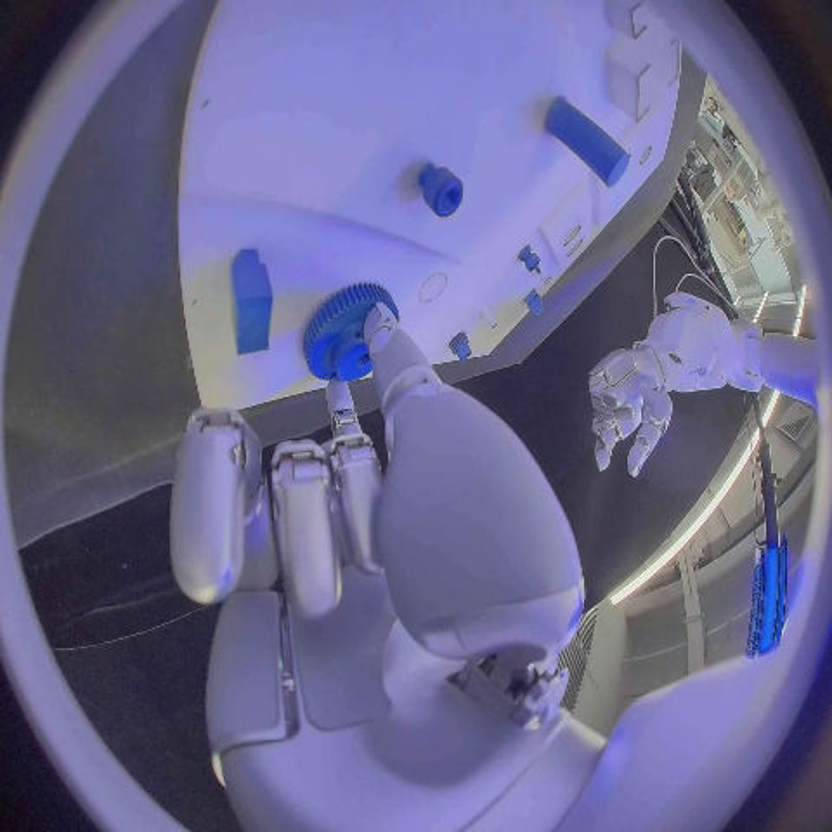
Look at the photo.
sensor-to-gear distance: 11.9 cm
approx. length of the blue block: 3.2 cm
